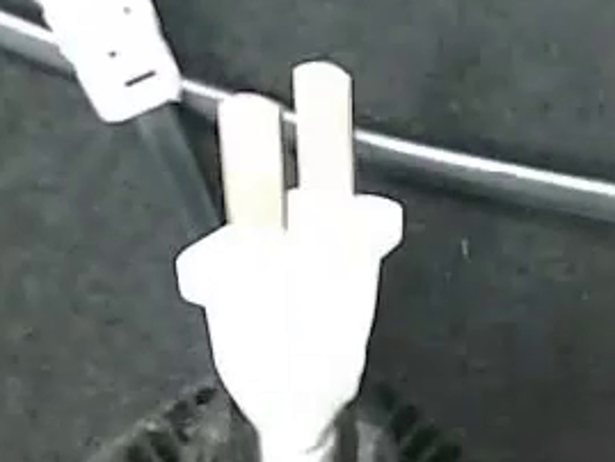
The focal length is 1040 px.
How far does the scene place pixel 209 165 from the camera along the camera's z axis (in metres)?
0.131

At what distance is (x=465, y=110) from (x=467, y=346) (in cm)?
3.2

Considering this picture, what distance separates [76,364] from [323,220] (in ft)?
0.158

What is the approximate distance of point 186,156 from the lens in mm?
130

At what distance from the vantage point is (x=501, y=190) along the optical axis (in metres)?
0.128

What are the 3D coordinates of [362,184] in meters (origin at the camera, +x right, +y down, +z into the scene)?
(0.007, -0.006, 0.131)

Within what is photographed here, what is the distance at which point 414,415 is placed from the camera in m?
0.118

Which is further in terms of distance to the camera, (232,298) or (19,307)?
(19,307)

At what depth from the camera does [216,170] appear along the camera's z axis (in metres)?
0.131

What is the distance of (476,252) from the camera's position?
133 mm

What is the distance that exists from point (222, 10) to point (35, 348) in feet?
0.171

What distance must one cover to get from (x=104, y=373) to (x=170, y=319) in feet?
0.041

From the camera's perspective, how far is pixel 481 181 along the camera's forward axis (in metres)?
0.128

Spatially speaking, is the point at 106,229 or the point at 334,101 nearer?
the point at 334,101

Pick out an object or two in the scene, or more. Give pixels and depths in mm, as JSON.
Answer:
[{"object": "thin black lead", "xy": [485, 170], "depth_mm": 128}, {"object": "white two-prong plug", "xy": [293, 282], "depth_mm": 111}]

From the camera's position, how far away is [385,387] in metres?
0.123

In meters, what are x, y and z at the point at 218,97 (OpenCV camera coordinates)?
(-0.011, -0.016, 0.127)
